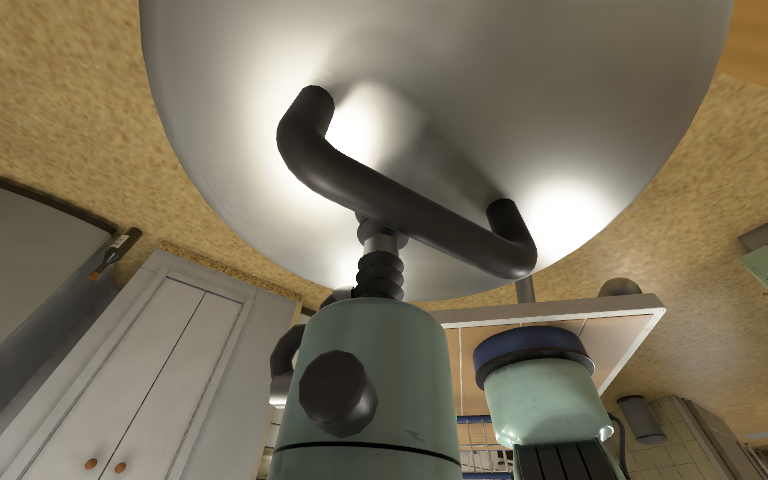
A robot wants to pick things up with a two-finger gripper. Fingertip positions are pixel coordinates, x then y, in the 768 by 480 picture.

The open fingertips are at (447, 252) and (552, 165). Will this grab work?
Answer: Yes

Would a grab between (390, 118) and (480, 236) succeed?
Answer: No

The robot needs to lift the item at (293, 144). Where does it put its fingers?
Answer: [[371, 227], [485, 95]]

